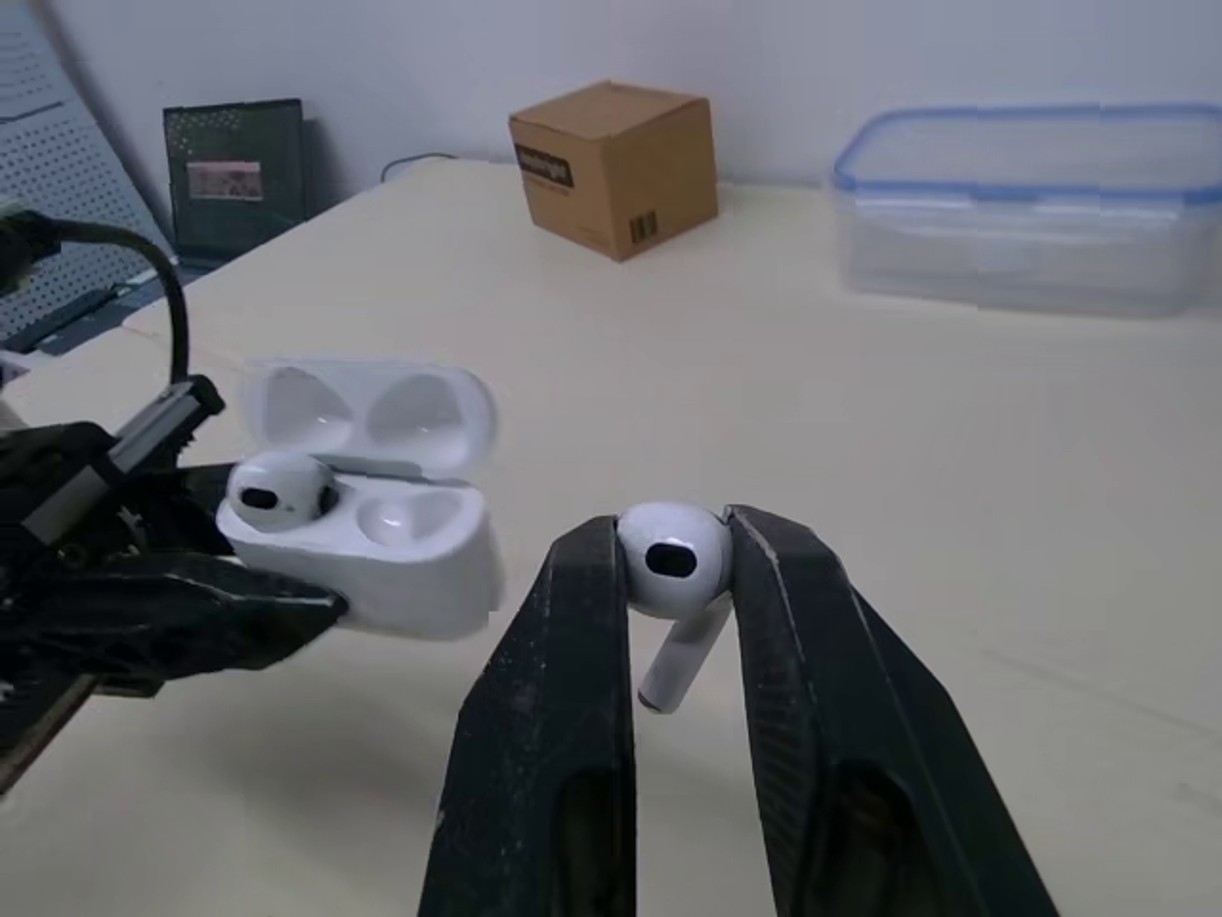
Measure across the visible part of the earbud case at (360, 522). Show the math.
Physical size ~ 5.3 cm
Edges: (357, 627), (365, 362)
Apparent size = sqrt((365 - 357)**2 + (627 - 362)**2) = 265 px
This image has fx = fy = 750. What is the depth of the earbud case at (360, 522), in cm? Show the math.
Distance from the camera = focal length * physical size / apparent size = 750 * 5.3 / 265 = 15.0 cm
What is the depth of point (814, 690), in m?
0.063
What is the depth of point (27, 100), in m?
1.063
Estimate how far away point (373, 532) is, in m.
0.141
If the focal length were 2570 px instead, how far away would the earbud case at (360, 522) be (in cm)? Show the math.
Distance from the camera = focal length * physical size / apparent size = 2570 * 5.3 / 265 = 51.4 cm
